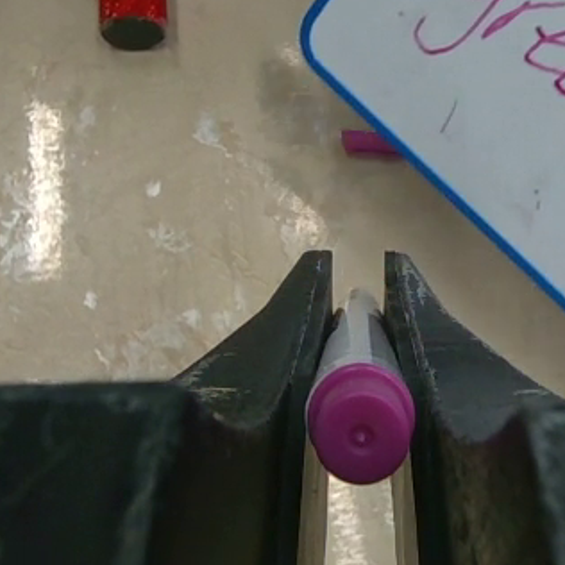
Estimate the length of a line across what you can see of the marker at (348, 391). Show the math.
Real size ≈ 1.2 cm
Opposite edges: (306, 408), (398, 373)
Apparent size = √((398 - 306)² + (408 - 373)²) = 98 px
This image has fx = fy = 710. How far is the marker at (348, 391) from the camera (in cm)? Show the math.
Depth = focal length × real size / apparent size = 710 × 1.2 / 98 = 8.7 cm
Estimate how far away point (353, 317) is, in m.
0.121
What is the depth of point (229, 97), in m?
0.432
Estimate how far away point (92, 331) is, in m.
0.368
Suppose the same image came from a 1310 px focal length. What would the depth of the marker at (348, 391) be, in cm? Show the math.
Depth = focal length × real size / apparent size = 1310 × 1.2 / 98 = 16.0 cm
